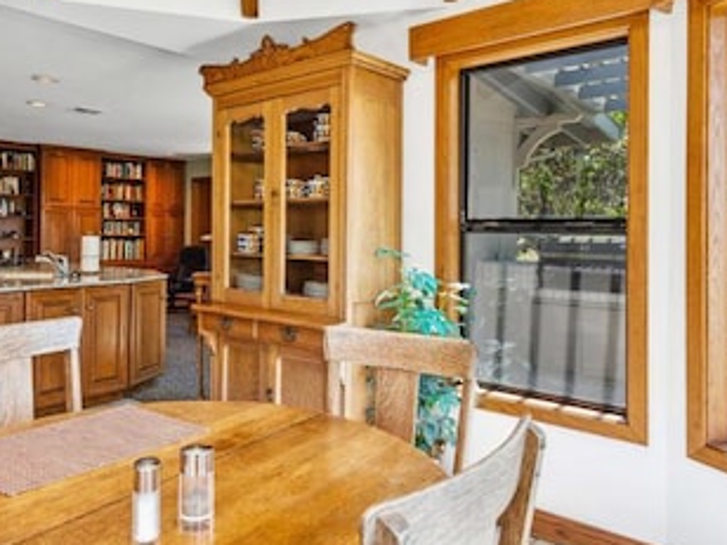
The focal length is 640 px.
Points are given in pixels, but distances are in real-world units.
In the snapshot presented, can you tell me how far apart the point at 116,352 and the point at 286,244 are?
218 centimetres

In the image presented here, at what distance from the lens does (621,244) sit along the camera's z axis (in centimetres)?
274

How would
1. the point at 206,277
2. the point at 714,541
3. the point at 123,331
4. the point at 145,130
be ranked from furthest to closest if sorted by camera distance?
1. the point at 145,130
2. the point at 123,331
3. the point at 206,277
4. the point at 714,541

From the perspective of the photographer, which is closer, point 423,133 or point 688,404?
point 688,404

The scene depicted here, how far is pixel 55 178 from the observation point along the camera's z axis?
7636mm

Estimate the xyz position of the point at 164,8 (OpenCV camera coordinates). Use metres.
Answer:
(-0.93, -1.23, 2.81)

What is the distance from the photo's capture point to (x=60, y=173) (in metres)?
7.70

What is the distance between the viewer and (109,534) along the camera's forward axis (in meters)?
1.10

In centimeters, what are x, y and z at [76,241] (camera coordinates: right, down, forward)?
(-375, -40, 794)

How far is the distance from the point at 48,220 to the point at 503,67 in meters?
6.48

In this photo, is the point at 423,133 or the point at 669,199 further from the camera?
the point at 423,133

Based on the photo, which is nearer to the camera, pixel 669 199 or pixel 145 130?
pixel 669 199

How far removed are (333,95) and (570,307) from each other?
4.57ft

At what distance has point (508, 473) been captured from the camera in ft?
2.86

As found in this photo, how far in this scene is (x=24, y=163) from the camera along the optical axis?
7.52 meters

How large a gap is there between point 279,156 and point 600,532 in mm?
2102

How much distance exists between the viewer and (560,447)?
9.28 feet

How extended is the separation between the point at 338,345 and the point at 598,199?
1.40m

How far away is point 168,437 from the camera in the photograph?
1.60 m

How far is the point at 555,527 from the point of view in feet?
9.29

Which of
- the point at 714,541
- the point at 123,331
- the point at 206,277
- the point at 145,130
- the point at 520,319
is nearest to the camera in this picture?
the point at 714,541

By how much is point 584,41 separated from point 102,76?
3.30m

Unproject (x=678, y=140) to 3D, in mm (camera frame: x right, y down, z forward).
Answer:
(1151, -502, 2510)
